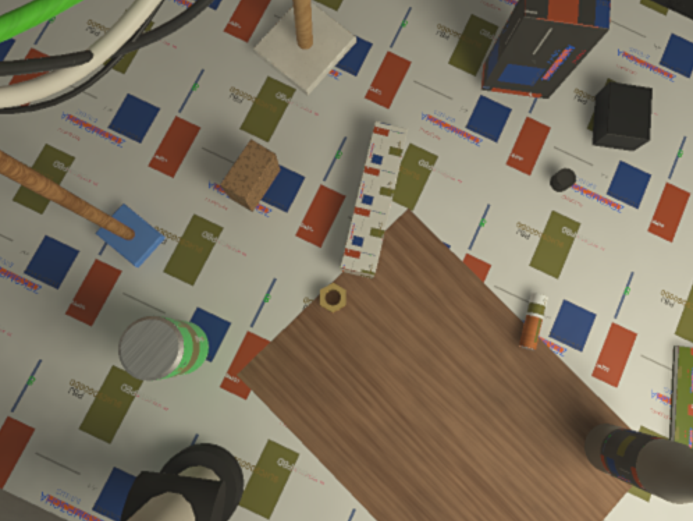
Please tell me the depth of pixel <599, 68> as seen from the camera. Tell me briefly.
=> Pixel <599, 68> sits 749 mm from the camera.
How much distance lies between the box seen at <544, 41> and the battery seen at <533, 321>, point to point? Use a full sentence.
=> The direct distance between the box seen at <544, 41> and the battery seen at <533, 321> works out to 332 mm.
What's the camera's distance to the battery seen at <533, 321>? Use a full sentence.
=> Seen from the camera, the battery seen at <533, 321> lies at a depth of 668 mm.
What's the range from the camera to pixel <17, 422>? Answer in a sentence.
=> The distance from the camera to pixel <17, 422> comes out to 650 mm.
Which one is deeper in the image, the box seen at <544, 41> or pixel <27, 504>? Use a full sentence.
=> Given pixel <27, 504> and the box seen at <544, 41>, the farther one from the lens is pixel <27, 504>.
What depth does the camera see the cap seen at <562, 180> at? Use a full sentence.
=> The camera is separated from the cap seen at <562, 180> by 696 mm.
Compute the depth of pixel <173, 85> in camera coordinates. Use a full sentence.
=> By my estimate, pixel <173, 85> is 724 mm from the camera.
